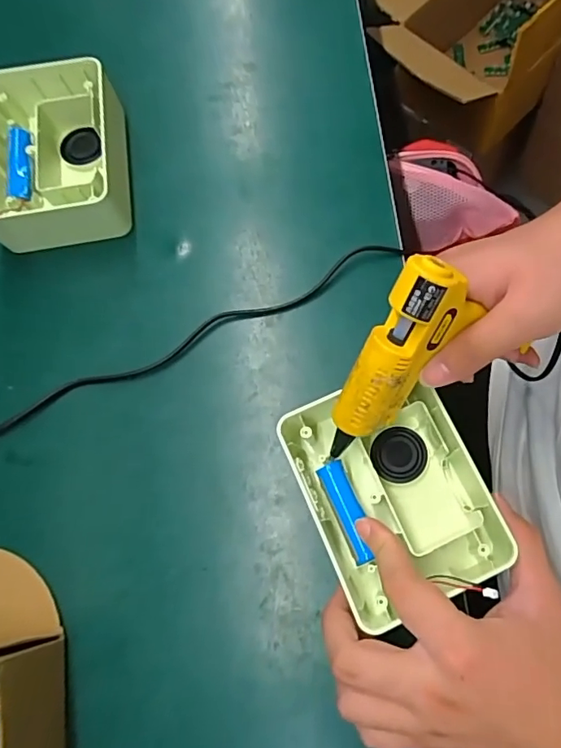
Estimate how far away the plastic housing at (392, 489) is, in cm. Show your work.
Edge pixels: (287, 412), (395, 627)
Real size: about 16.0 cm
Size in pixels = sqrt((395 - 287)^2 + (627 - 412)^2) = 241 px
Focal length: about 520 px
Depth = focal length * real size / size in pixels = 520 * 16.0 / 241 = 34.5 cm
